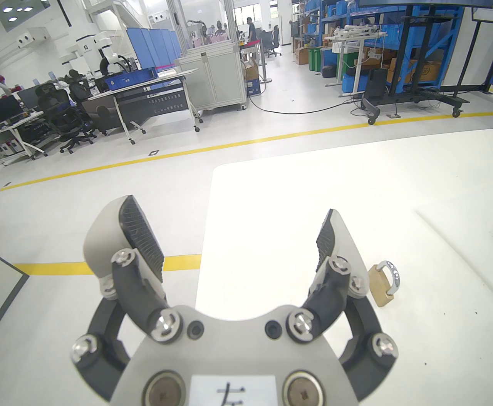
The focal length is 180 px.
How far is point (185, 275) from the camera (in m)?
1.098
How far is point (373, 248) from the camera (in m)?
0.286
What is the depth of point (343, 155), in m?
0.462
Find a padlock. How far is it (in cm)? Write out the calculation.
Location: (381, 286)
Edge pixels: (377, 264), (392, 299)
Span in pixels = sqrt((392 - 377)^2 + (299 - 264)^2) = 38 px
Actual span ≈ 4.3 cm
Depth = focal length * actual span / span in pixels = 180 * 4.3 / 38 = 20.4 cm
